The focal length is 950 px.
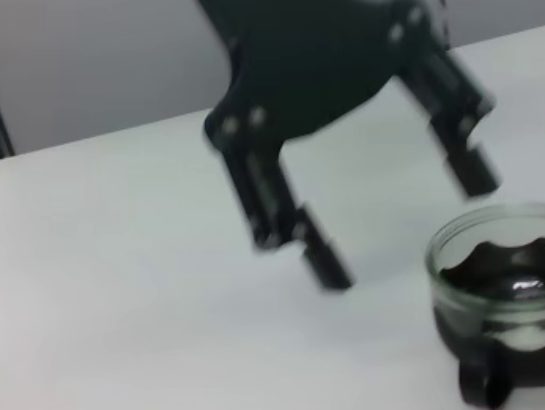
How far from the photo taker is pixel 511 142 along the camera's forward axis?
0.562m

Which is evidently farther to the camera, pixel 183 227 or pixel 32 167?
pixel 32 167

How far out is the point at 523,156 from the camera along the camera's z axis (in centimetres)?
54.5

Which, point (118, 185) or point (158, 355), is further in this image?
point (118, 185)

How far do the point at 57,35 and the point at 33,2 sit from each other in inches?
1.30

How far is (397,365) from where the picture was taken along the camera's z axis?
1.381 feet

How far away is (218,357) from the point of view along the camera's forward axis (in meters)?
0.452

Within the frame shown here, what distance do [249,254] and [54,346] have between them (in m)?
0.111

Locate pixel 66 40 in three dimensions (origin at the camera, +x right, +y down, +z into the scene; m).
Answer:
(-0.174, -0.139, 0.806)

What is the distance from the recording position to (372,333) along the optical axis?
1.454 feet

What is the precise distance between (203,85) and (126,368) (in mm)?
414

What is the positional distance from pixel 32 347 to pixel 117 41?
382mm

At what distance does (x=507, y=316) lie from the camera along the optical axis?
14.78 inches

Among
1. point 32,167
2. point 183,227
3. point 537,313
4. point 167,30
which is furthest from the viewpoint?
point 167,30

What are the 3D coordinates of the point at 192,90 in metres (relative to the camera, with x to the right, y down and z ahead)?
(-0.070, -0.100, 0.834)

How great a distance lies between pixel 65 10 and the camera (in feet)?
2.601

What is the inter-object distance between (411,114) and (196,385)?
0.261 m

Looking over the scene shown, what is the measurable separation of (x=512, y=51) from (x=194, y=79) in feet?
0.938

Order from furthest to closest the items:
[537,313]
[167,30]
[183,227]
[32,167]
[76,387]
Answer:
[167,30]
[32,167]
[183,227]
[76,387]
[537,313]

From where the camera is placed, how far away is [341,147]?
23.63 inches

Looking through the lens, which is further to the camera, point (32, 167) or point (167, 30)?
point (167, 30)

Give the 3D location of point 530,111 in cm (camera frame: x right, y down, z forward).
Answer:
(16.0, -5.8, 59.0)

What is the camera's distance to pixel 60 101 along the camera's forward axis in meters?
0.837
